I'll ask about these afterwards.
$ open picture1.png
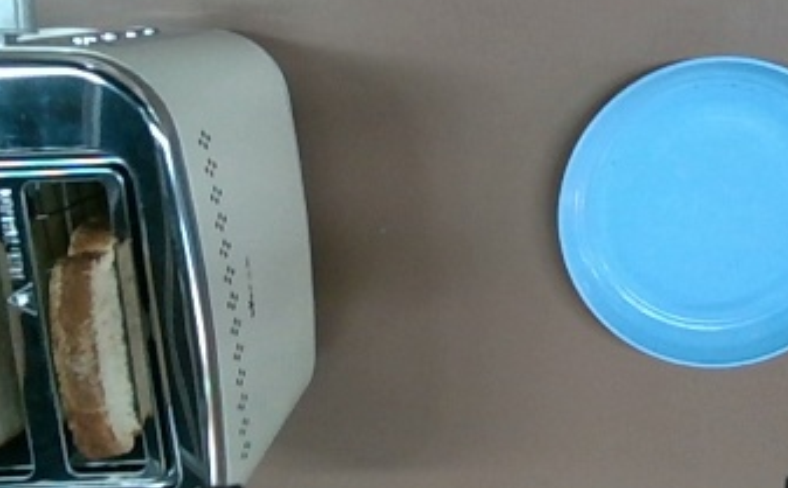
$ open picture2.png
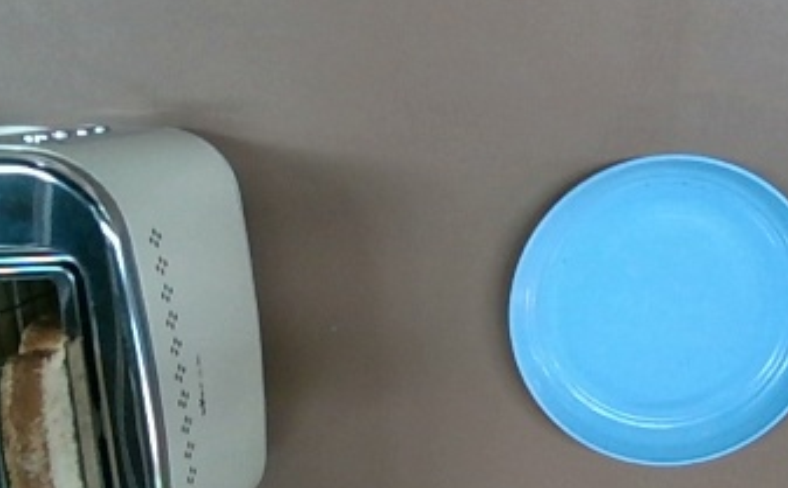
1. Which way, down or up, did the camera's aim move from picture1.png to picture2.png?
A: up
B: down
A
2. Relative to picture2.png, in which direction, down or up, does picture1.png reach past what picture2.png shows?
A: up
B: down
B
